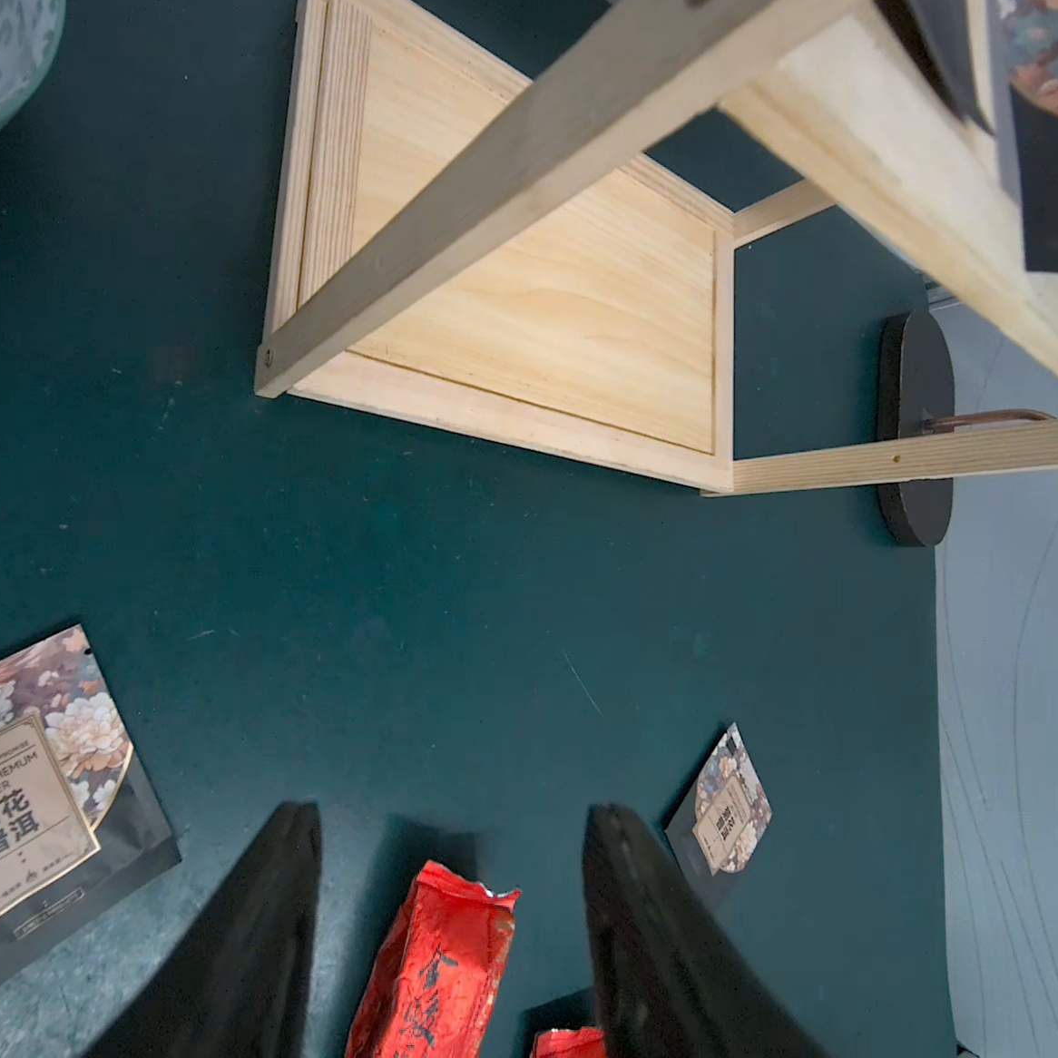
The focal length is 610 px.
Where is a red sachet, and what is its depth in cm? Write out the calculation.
Position in the image: (426, 1006)
Edges: (377, 955), (494, 997)
Size in pixels = sqrt((494 - 377)**2 + (997 - 955)**2) = 124 px
Actual size ~ 5.2 cm
Depth = focal length * actual size / size in pixels = 610 * 5.2 / 124 = 25.6 cm
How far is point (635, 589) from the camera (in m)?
0.363
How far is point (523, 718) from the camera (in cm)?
31.1
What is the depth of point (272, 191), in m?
0.260
